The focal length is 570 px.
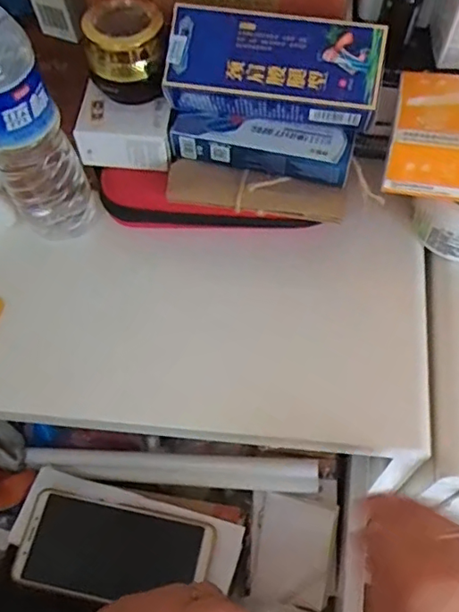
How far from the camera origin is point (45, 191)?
45.8 centimetres

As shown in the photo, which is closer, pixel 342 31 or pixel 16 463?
pixel 342 31

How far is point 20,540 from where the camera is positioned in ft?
1.505

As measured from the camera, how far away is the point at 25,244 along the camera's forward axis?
514 mm

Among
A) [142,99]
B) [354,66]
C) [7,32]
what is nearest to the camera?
[7,32]

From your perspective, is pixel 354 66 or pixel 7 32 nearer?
pixel 7 32

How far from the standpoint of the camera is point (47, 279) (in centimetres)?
51.6

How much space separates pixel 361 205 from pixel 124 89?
0.699 feet

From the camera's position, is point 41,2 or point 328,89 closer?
point 328,89

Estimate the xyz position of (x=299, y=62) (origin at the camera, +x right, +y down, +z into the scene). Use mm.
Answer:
(49, -168, 408)

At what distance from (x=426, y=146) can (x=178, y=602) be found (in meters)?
0.349

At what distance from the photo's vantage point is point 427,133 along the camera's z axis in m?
0.403

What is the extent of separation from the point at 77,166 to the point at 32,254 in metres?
0.098

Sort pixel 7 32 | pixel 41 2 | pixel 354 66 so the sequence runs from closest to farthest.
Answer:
pixel 7 32 → pixel 354 66 → pixel 41 2

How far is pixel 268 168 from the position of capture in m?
0.447

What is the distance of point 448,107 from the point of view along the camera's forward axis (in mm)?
414

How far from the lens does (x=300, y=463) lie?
1.576 feet

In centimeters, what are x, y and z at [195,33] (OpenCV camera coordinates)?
(-2.4, -19.1, 41.7)

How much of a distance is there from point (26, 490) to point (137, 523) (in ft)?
0.991

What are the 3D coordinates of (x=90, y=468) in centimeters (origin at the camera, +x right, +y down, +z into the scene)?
(-13.1, 15.4, 53.0)

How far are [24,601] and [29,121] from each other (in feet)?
1.329

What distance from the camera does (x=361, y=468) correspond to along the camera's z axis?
0.462m

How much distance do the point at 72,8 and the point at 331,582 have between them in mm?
530
